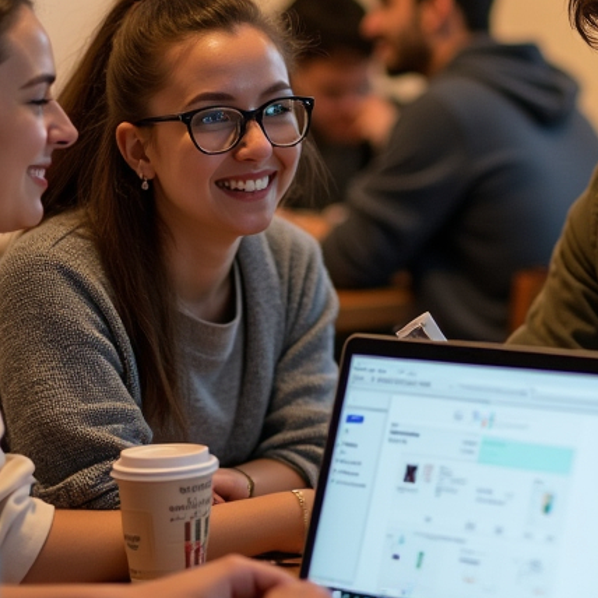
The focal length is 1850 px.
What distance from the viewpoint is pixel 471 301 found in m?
3.86

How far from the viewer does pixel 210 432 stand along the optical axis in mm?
2185

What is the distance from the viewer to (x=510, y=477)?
60.8 inches

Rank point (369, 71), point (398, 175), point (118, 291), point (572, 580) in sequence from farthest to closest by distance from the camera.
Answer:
point (369, 71), point (398, 175), point (118, 291), point (572, 580)

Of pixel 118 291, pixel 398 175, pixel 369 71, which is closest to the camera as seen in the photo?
pixel 118 291

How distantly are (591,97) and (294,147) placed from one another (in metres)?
2.62

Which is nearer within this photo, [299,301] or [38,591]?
[38,591]

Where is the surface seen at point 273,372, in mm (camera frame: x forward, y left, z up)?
(2264, 31, -88)

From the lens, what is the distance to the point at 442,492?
5.18ft

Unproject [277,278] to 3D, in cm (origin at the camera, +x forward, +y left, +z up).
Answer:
(228, 3, 3)

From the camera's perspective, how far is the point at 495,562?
5.03 ft

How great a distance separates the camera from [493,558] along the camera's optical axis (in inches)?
60.5

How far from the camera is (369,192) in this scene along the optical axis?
3.81 metres

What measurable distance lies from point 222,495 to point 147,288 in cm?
26

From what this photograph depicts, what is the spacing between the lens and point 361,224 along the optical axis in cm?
380

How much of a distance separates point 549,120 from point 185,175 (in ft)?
6.05

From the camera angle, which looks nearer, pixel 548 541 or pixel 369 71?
pixel 548 541

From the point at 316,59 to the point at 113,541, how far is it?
294 cm

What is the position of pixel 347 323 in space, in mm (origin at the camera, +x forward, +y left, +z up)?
(3653, -95, -47)

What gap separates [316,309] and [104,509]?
48cm

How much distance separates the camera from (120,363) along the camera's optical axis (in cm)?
208

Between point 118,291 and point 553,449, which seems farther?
point 118,291

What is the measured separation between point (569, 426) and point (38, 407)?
0.68 m
